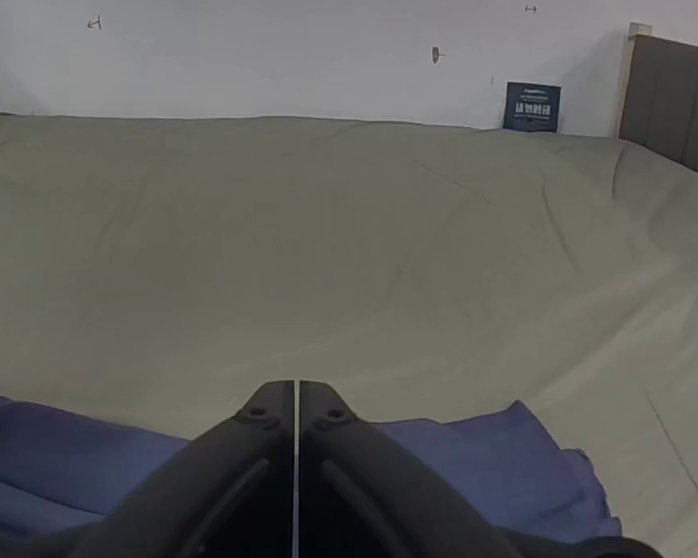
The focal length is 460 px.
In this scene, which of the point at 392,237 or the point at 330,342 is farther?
the point at 392,237

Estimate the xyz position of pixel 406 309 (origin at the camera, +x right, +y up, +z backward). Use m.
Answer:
(0.062, -0.034, -0.494)

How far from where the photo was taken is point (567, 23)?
3.558 ft

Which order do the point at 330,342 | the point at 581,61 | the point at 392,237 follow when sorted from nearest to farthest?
the point at 330,342
the point at 392,237
the point at 581,61

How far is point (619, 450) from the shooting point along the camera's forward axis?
344mm

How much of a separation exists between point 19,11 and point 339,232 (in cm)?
125.6

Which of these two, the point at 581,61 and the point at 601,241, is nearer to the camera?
the point at 601,241

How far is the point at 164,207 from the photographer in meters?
0.641

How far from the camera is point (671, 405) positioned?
1.245 feet

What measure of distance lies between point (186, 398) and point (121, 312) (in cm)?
14.0

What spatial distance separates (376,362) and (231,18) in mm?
1035

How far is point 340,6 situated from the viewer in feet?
3.438

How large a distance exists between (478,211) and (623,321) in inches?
11.52

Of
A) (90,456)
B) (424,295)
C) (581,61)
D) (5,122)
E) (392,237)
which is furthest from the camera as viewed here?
(581,61)

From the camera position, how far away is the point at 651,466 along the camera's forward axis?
0.327 m

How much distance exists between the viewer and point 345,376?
0.410 meters

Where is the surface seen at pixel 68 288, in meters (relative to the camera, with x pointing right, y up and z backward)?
(-0.316, -0.023, -0.461)

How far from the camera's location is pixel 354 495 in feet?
0.247

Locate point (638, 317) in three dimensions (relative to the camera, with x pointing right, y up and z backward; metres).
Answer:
(0.343, -0.059, -0.485)

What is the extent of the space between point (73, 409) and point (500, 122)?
1264mm

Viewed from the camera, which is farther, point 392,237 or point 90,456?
point 392,237

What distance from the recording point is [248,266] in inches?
21.15

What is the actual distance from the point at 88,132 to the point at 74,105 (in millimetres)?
344
